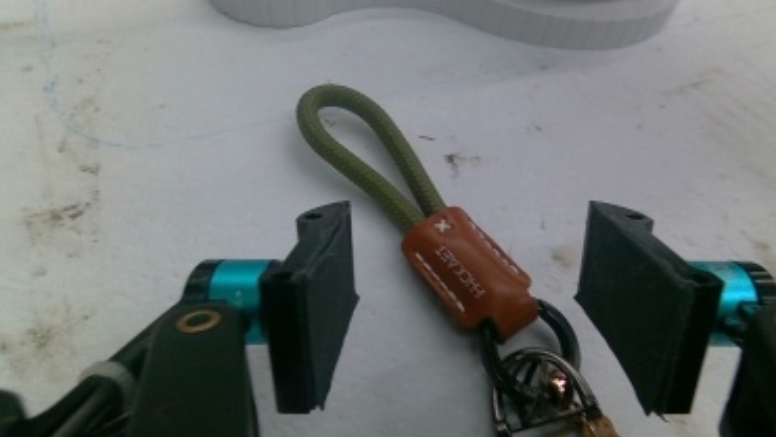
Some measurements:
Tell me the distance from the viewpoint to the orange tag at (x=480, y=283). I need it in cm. 11.7 centimeters
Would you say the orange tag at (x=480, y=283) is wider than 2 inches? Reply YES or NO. NO
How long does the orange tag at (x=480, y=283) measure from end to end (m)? 0.040 meters
